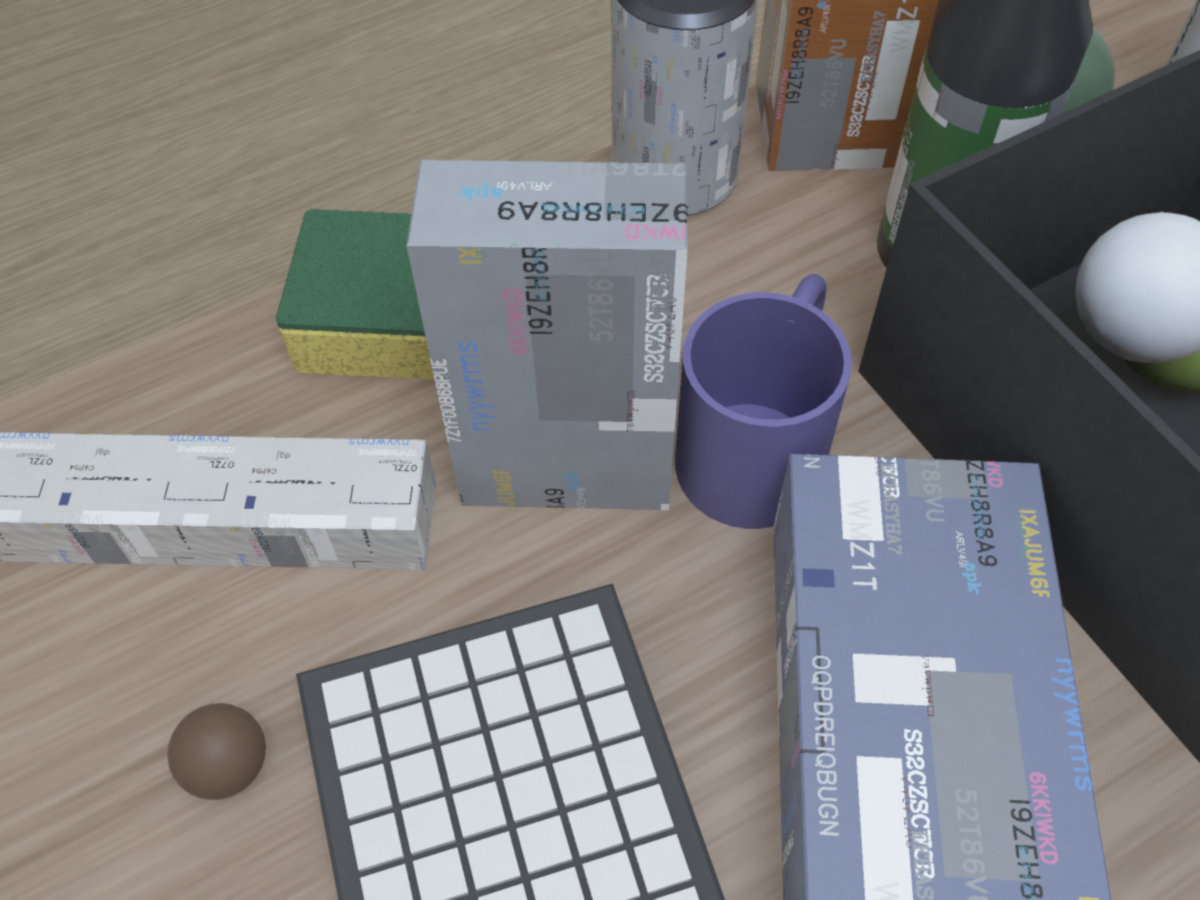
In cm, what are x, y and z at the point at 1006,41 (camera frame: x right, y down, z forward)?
(15.8, -15.9, 47.4)

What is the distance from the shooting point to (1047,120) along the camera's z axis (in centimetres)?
48.6

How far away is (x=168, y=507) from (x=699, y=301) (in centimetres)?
26.2

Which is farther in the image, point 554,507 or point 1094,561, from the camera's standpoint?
point 554,507

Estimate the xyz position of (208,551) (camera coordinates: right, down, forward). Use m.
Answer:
(-0.162, 0.042, 0.506)

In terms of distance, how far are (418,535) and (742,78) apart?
0.26 metres

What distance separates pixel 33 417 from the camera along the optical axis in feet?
1.84

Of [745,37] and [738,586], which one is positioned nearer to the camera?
[738,586]

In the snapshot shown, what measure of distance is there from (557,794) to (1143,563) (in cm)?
22.9

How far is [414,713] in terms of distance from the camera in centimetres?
46.3

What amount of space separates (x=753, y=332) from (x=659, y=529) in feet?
0.30

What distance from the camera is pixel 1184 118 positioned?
0.54m

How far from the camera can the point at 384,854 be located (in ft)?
1.43

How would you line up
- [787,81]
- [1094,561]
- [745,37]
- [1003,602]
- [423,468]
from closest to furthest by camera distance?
1. [1003,602]
2. [1094,561]
3. [423,468]
4. [745,37]
5. [787,81]

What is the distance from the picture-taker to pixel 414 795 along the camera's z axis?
44.6 cm

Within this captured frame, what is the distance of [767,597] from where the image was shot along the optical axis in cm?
50.6

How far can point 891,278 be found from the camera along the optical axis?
1.669 ft
